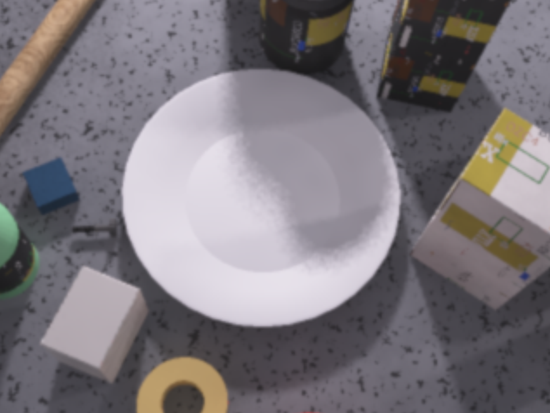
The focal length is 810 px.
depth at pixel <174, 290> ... 0.634 m
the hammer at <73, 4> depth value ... 0.718 m
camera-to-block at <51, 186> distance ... 0.663 m
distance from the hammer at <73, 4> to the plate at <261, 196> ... 0.237 m
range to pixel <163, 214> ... 0.669 m
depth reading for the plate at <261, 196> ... 0.685 m
